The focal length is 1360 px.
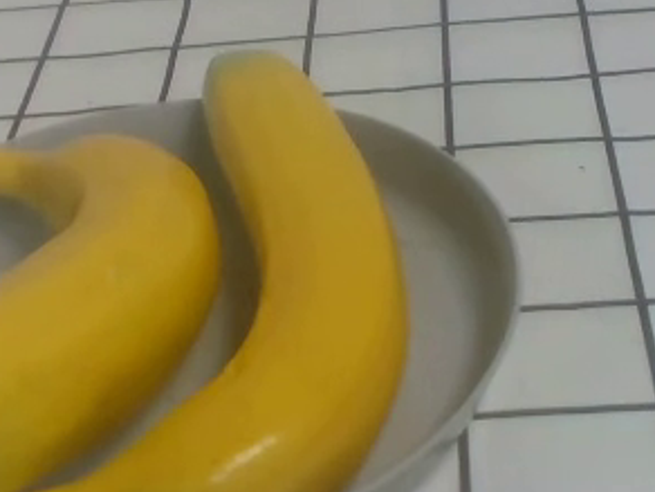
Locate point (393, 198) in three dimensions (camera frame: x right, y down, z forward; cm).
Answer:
(1.9, -1.4, 39.3)

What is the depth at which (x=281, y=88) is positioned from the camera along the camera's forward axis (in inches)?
15.32

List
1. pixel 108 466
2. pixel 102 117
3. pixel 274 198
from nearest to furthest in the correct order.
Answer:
pixel 108 466 → pixel 274 198 → pixel 102 117

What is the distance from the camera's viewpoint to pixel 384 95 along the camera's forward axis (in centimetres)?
45.2

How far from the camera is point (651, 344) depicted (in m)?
0.34

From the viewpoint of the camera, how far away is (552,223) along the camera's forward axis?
0.39 m

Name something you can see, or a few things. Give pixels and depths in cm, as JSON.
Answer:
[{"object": "grey plate", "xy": [463, 263], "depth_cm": 36.7}, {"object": "bananas", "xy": [19, 367], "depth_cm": 28.1}]

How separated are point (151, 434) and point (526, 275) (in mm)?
127

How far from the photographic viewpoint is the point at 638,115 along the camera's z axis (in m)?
0.43

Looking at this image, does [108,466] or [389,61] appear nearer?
[108,466]

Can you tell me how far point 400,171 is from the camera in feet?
1.29

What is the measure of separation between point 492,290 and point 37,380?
4.90 inches

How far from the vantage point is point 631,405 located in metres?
0.32

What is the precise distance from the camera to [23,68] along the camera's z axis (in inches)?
19.58

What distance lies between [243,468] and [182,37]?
0.846 ft

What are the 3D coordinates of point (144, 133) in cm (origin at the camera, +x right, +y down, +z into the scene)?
(-5.6, -3.4, 42.9)

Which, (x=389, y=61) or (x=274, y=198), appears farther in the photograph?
(x=389, y=61)

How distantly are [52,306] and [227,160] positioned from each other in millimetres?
94
